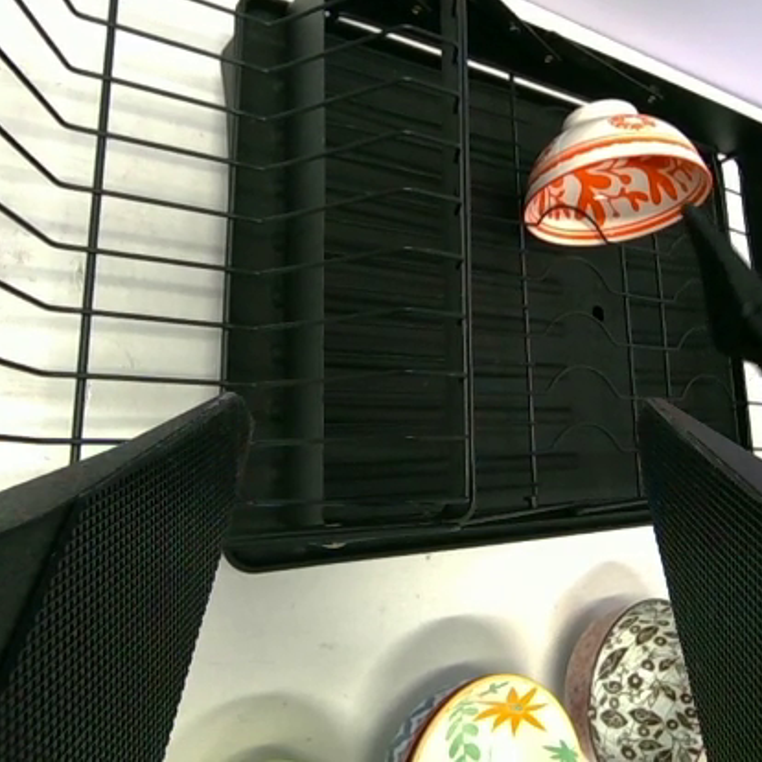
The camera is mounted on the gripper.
Which way to the red-orange patterned round bowl at (621, 173) from the tool tip, left or right?
Answer: right
Give me the range from the camera to the red-orange patterned round bowl at (621, 173).
Answer: approximately 0.482 m
